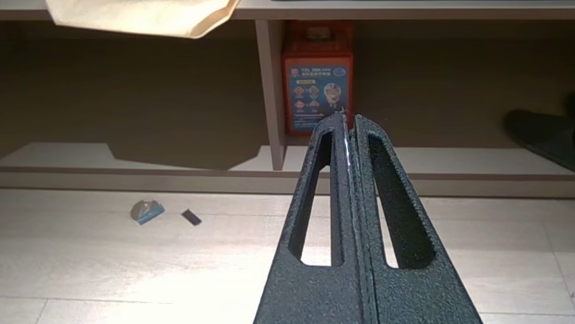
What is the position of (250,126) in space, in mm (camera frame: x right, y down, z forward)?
(-79, -79, 1005)

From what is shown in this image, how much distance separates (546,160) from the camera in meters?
0.887

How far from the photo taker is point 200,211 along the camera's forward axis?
0.950 m

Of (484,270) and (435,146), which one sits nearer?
(484,270)

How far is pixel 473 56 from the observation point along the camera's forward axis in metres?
1.137

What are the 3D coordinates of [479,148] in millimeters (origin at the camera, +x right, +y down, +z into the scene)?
(400, -28, 923)

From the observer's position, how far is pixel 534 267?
32.13 inches

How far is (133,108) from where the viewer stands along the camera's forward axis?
42.14 inches

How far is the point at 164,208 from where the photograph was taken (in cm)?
96.1

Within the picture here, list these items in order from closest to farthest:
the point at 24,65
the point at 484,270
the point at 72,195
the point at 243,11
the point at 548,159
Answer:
the point at 243,11 → the point at 484,270 → the point at 548,159 → the point at 72,195 → the point at 24,65

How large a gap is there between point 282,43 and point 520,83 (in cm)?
59.5

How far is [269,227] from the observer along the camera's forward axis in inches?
35.89

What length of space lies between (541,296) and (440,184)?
0.266m

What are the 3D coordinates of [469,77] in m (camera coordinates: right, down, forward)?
(0.445, -0.206, 1.083)

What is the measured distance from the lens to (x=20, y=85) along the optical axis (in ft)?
3.813

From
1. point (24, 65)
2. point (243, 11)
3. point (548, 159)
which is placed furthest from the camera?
point (24, 65)

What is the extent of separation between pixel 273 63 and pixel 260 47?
0.050 metres

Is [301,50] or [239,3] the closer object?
[239,3]

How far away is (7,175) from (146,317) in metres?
0.464

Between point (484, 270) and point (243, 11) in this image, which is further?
point (484, 270)

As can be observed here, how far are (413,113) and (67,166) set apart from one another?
748 millimetres

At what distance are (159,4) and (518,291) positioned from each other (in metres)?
0.765

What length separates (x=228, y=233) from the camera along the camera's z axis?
910mm
